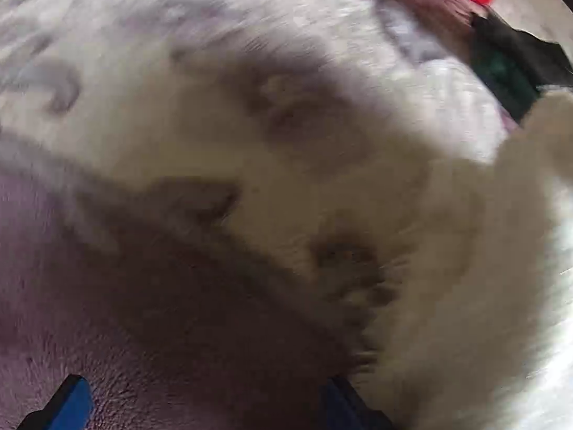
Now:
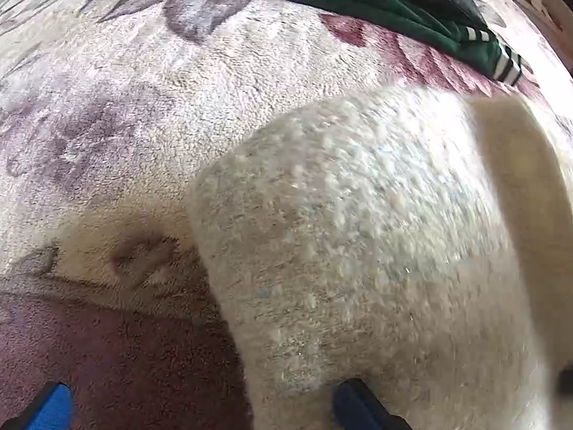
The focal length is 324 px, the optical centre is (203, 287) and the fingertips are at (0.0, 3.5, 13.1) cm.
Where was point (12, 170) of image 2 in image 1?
[180, 64]
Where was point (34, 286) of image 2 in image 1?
[183, 227]
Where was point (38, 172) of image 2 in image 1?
[223, 86]
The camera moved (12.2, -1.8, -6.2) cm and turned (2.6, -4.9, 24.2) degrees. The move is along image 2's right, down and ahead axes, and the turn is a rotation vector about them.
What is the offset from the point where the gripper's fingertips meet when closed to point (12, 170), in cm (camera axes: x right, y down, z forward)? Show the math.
Match in image 1: (180, 64)
Lens distortion: too large to triangulate
Depth by eye ≈ 25.9 cm
Right of the camera ≈ -18.5 cm
Down from the camera ≈ -11.3 cm
From the fingertips = (right, down, depth) - fingertips = (-18.5, -11.3, 25.9) - (0.0, 3.5, 13.1) = (-18.5, -14.8, 12.8) cm
Between the fingers? no
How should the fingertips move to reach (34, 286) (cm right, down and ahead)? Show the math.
Match in image 1: (183, 227)
Lens distortion: too large to triangulate
Depth by eye ≈ 22.3 cm
Right of the camera ≈ -12.9 cm
Down from the camera ≈ -0.1 cm
From the fingertips = (right, down, depth) - fingertips = (-12.9, -0.1, 22.3) - (0.0, 3.5, 13.1) = (-12.9, -3.6, 9.2) cm
Between the fingers? no
